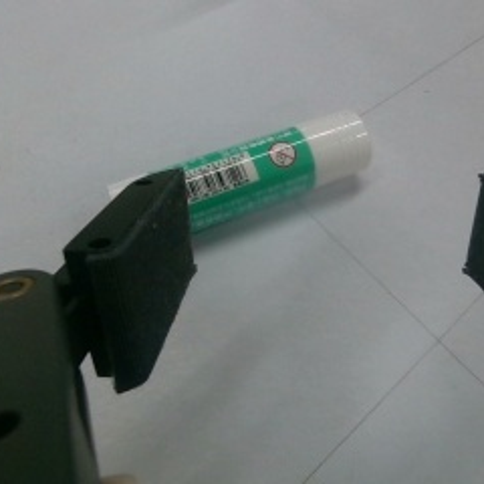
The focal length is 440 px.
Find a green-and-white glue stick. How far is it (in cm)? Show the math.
Pixel: (265, 170)
Opposite edges: (264, 135), (285, 198)
Size in the image = sqrt((285 - 264)^2 + (198 - 135)^2) = 66 px
Physical size ≈ 2.4 cm
Distance from the camera = focal length * physical size / size in the image = 440 * 2.4 / 66 = 16.0 cm
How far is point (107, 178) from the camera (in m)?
0.173
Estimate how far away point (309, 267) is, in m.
0.163
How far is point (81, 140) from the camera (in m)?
0.180
